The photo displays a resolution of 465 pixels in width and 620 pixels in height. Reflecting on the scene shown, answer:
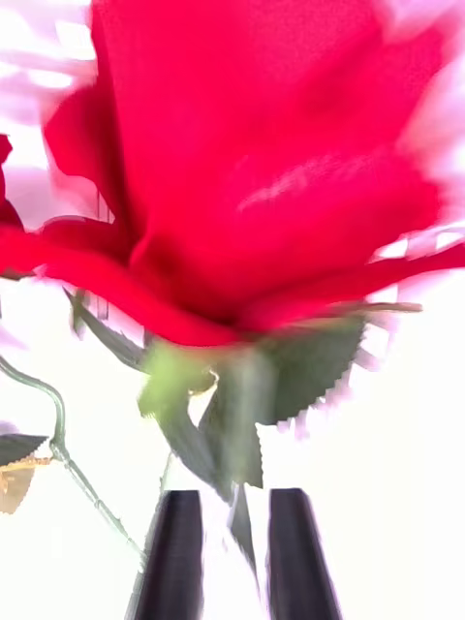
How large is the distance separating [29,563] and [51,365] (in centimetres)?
12.9

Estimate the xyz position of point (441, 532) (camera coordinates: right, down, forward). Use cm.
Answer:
(16.9, 17.5, 29.8)

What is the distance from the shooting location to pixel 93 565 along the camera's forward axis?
225 mm

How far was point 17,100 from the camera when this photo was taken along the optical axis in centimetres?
15.4

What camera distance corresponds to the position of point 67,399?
0.184 meters

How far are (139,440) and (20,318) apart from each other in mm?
87

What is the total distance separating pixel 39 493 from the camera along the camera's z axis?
204 millimetres

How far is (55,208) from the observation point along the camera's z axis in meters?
0.169

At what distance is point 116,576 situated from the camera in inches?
9.11

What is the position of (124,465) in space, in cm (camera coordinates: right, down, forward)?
(-5.6, 8.4, 20.6)

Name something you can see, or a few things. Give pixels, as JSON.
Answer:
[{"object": "red flower", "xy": [262, 165]}]

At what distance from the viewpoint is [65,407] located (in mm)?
186

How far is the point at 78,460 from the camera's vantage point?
20.2cm
